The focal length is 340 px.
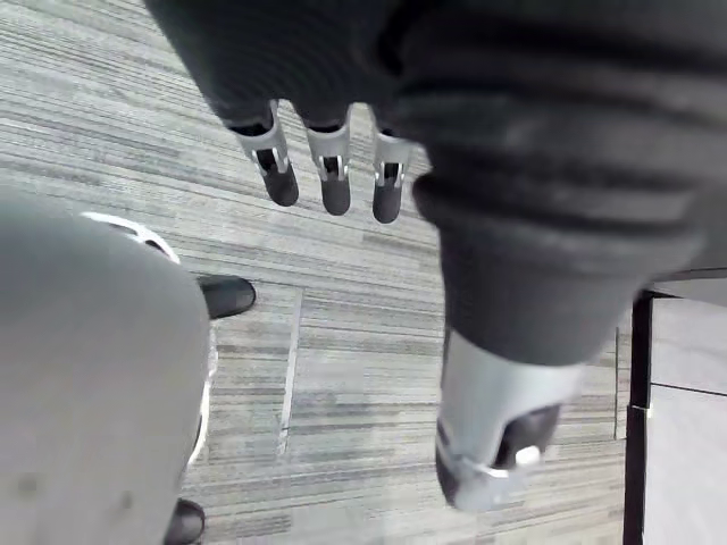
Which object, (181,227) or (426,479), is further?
(426,479)

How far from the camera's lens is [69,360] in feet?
0.357

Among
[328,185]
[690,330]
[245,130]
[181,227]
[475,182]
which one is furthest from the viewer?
[690,330]

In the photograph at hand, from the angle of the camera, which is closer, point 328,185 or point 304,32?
point 304,32

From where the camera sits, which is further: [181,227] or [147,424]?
[181,227]

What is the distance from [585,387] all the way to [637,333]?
232 millimetres

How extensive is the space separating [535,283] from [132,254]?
15.3 cm

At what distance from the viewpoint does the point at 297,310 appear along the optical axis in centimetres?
58.0

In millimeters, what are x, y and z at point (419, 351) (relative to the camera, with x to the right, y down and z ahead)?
(93, 139, 678)

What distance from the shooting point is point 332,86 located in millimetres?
69

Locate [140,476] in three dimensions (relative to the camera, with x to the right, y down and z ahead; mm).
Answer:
(-89, 75, 131)

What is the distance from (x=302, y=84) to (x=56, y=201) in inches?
21.95

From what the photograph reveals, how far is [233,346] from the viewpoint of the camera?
21.08 inches

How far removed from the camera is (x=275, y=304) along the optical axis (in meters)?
0.565

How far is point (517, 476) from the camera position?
0.305 feet

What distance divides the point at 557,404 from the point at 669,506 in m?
1.160

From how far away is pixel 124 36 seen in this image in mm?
496

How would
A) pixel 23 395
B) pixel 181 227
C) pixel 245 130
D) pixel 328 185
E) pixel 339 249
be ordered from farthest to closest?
pixel 339 249 > pixel 181 227 > pixel 328 185 > pixel 245 130 > pixel 23 395

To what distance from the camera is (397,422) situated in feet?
2.125

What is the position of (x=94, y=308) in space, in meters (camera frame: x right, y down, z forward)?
(-0.096, 0.009, 0.119)

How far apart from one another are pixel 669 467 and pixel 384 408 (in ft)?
2.572

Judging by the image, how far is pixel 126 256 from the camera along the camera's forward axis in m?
0.140

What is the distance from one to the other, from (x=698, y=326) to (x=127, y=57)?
1.263m
